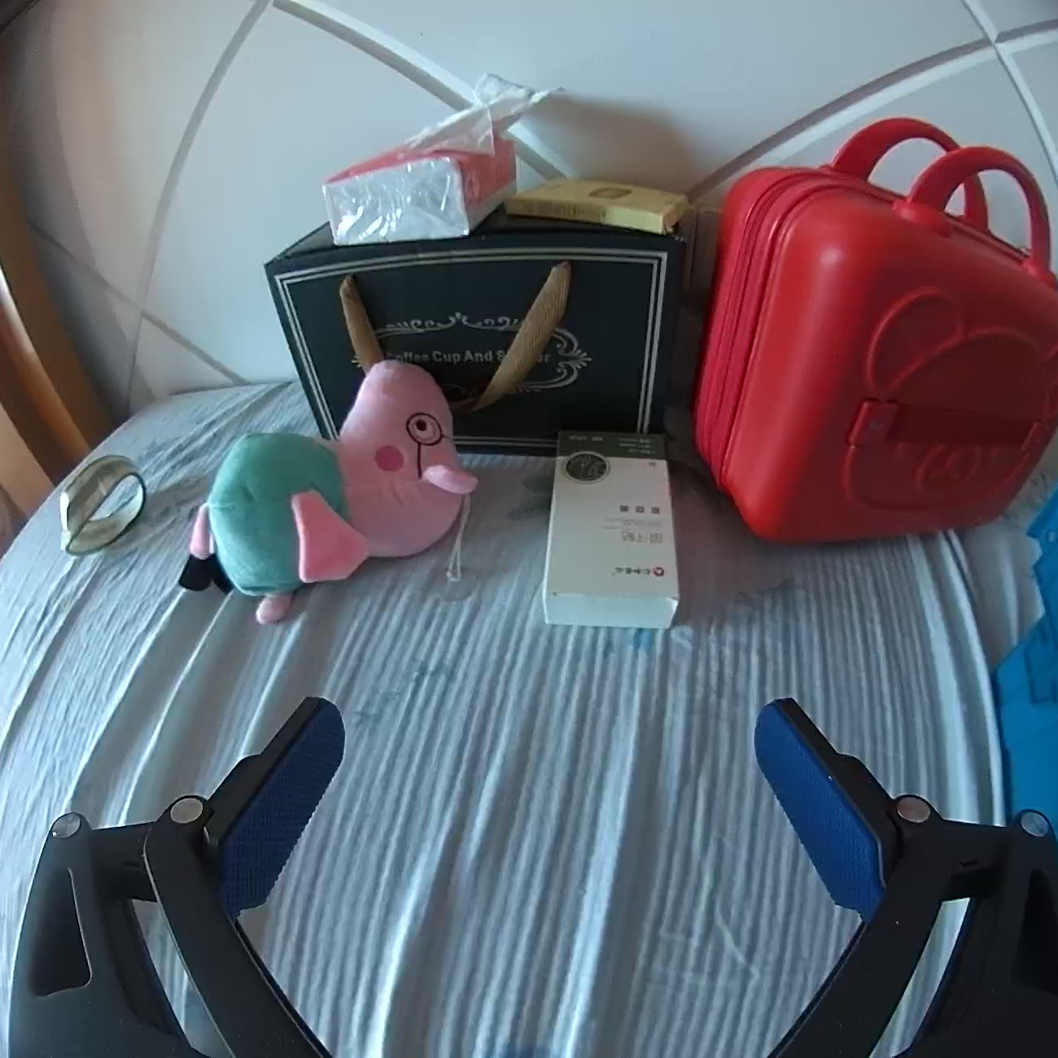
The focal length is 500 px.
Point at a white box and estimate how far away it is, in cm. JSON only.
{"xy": [611, 553], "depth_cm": 28.6}
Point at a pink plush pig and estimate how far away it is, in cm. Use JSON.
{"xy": [295, 509], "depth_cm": 26.6}
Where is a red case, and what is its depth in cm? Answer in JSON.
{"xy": [892, 365], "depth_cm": 19.3}
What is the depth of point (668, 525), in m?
0.296
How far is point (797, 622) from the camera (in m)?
0.292
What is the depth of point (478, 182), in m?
0.219
